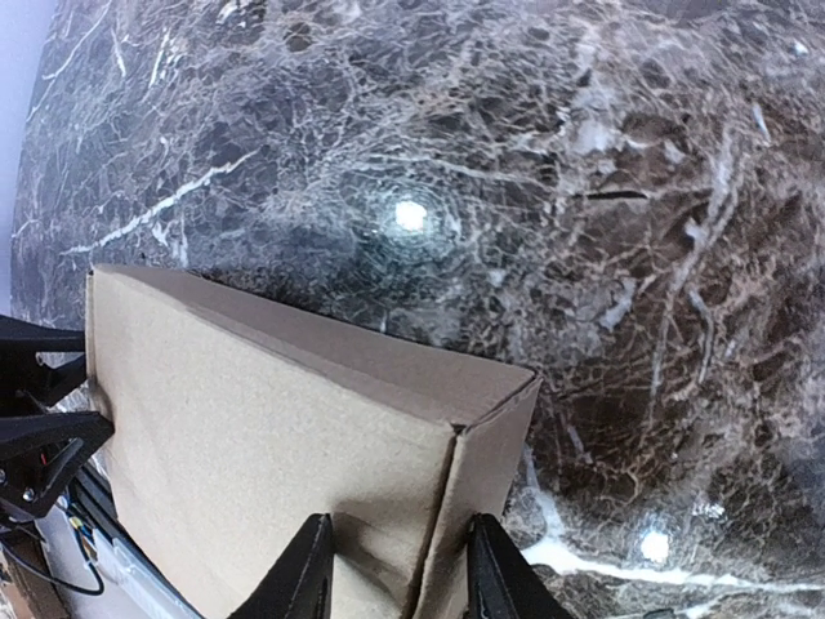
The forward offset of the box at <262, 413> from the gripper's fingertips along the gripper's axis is 2.1 centimetres.
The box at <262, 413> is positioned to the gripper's left.
